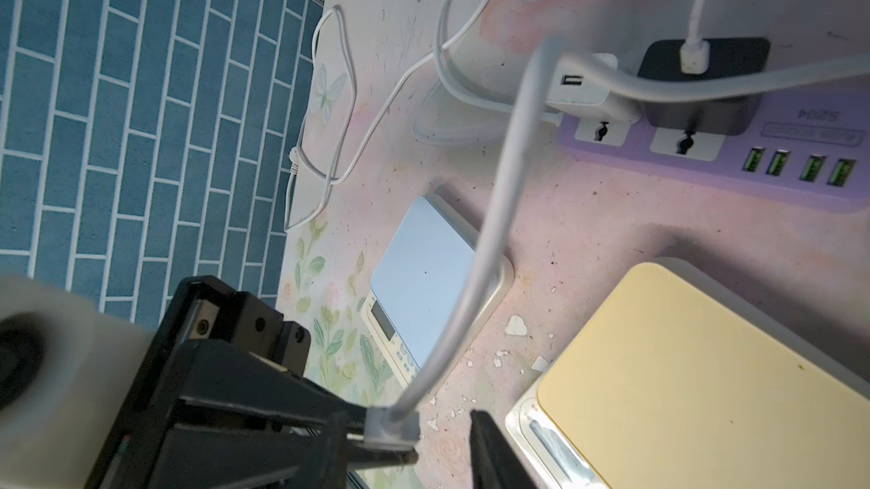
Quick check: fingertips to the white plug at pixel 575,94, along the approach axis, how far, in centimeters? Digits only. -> 14.9
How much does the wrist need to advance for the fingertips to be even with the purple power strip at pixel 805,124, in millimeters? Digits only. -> 118
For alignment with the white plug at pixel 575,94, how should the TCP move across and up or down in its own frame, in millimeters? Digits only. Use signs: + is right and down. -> (+100, -66)
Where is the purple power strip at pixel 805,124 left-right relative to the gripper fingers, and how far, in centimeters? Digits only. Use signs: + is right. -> +20.5
